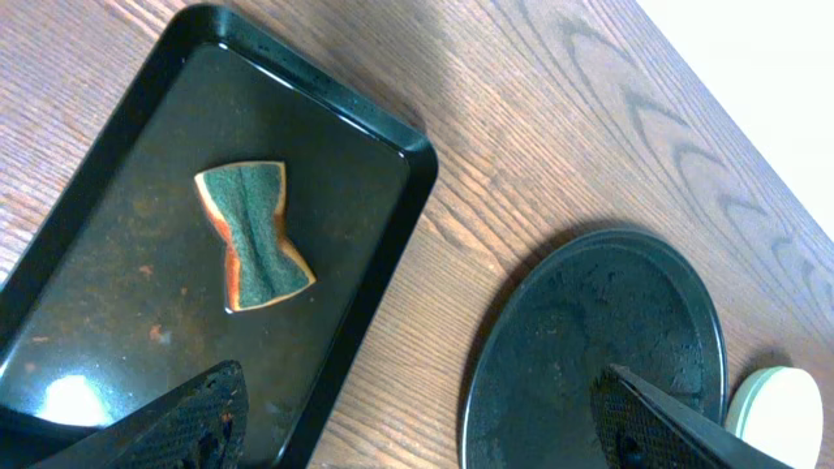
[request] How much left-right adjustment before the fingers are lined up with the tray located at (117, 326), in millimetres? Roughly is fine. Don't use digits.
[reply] left: one hundred eighty-three millimetres
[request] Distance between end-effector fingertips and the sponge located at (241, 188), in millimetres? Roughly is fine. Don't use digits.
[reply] two hundred seven millimetres
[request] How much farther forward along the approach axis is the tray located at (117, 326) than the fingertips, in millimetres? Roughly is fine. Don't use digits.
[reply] one hundred thirty-three millimetres
